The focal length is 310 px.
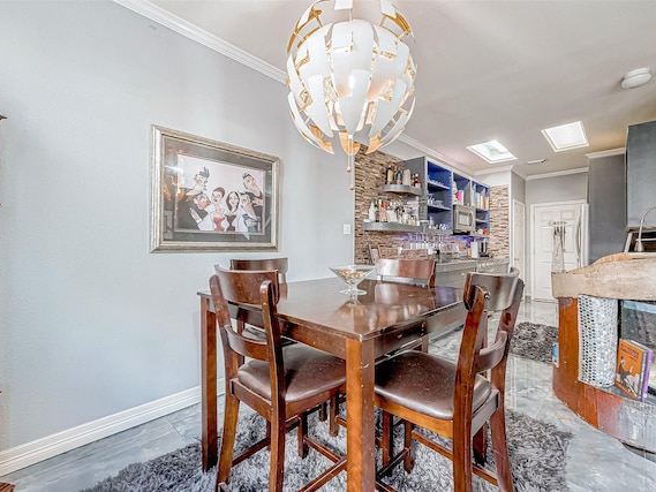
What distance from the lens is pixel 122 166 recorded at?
6.16ft

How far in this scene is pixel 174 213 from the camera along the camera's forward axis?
81.3 inches

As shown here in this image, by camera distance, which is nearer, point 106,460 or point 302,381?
point 302,381

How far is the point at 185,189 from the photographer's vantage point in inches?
83.0

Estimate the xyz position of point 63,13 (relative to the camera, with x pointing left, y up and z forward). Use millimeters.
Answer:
(1431, 1264, 1695)

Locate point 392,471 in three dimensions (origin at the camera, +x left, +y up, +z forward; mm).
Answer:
(-305, -1062, 1432)

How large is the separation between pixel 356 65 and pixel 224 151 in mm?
1312

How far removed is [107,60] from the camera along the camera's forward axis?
183cm

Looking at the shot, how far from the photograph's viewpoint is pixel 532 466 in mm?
1466

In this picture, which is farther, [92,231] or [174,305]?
[174,305]

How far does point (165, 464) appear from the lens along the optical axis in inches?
59.3

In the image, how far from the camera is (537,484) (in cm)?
135

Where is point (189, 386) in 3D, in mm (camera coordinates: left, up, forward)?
(963, -983, 2160)

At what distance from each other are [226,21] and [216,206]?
4.12 feet

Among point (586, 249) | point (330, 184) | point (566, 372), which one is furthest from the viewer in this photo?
point (586, 249)

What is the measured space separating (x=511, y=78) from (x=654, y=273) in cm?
207

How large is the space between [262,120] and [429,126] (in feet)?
7.67

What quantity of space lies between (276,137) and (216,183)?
0.72 metres

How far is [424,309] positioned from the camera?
1181 millimetres

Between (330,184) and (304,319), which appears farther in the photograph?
(330,184)

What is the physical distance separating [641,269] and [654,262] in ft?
0.20

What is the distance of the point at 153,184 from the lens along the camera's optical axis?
198 centimetres

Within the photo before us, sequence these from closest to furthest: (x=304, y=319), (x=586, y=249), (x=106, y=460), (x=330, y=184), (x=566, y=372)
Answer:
(x=304, y=319) → (x=106, y=460) → (x=566, y=372) → (x=330, y=184) → (x=586, y=249)
